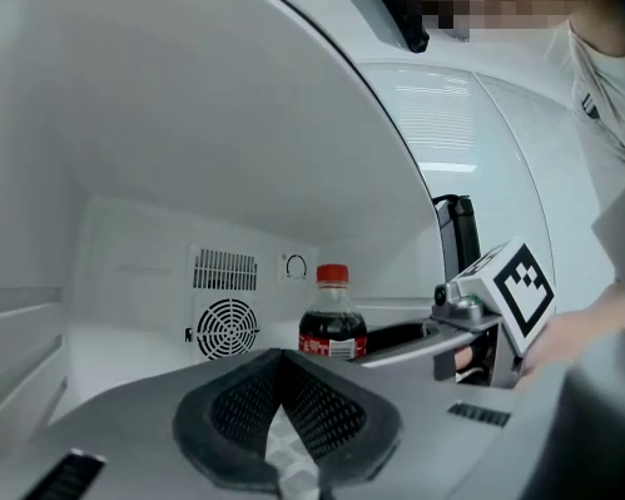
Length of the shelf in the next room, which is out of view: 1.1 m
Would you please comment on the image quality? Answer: The scene is brightly lit, but the wide-angle lens bends the edges and fine details look a little soft.
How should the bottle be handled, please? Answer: Please grip it gently but securely around its body and keep it upright, without squeezing or shaking it.
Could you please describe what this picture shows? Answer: A wide-angle view past a gripper's dark, textured jaws shows a red-capped bottle of dark liquid inside a white compartment with vents on its back wall, while a person stands at the right near a block with a black-and-white square marker.
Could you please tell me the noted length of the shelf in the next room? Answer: The noted length of that shelf is 1.1 m.
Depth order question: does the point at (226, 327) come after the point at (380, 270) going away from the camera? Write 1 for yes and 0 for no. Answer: 0
